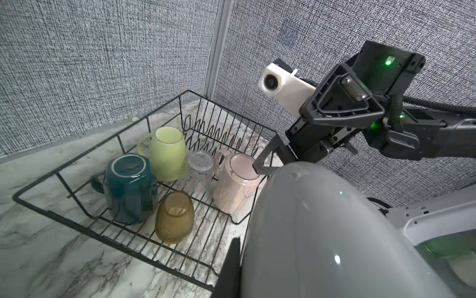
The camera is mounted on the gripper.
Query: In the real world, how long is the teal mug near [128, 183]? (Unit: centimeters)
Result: about 12.3 centimeters
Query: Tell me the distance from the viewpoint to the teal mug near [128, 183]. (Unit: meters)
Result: about 0.257 meters
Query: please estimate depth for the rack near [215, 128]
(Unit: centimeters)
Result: about 64.2 centimeters
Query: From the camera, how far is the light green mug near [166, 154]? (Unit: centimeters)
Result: about 35.0 centimeters
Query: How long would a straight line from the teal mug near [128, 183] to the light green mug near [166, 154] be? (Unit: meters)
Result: about 0.103 meters
